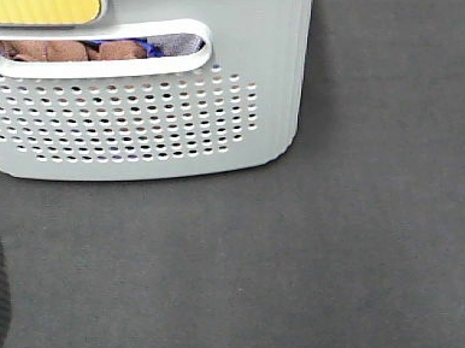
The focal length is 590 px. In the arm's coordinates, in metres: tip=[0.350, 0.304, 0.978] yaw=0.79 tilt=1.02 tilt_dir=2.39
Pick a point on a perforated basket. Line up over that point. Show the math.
Perforated basket: at (137, 113)
Spot straight below the gripper: below the picture
Offset right in the picture ≈ -0.068 m
Offset up in the picture ≈ 0.174 m
Picture right, in the arm's axes = (cos(yaw), sin(yaw)) = (cos(0.79), sin(0.79)) = (0.704, 0.710)
Picture up, in the arm's axes = (-sin(yaw), cos(yaw)) = (-0.710, 0.704)
Move = offset right * picture right + offset up * picture up = -0.068 * (0.704, 0.710) + 0.174 * (-0.710, 0.704) = (-0.171, 0.074) m
Goal = tip + move = (0.350, 0.304) + (-0.171, 0.074) = (0.179, 0.378) m
Length of the move = sqrt((-0.171)^2 + 0.074^2) = 0.186 m
Lined up before the move (within 0.02 m)? 0.186 >= 0.02, so no
